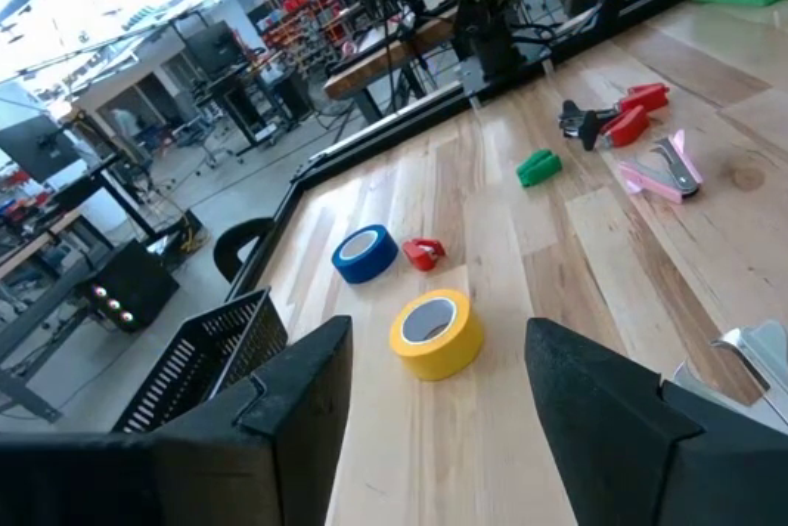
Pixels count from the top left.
My fingers vs the blue tape roll at (366, 251): how far apart, left to right? Tell me briefly.

Best guess: 4.7 centimeters left.

Along the line the hand is pointing, how far ahead of the fingertips does the blue tape roll at (366, 251) lie? Tell me briefly.

That'd be 32.8 centimeters.

how much further forward from the fingertips to the yellow tape roll at (436, 327)
Tell me briefly.

19.1 centimeters from the fingertips.

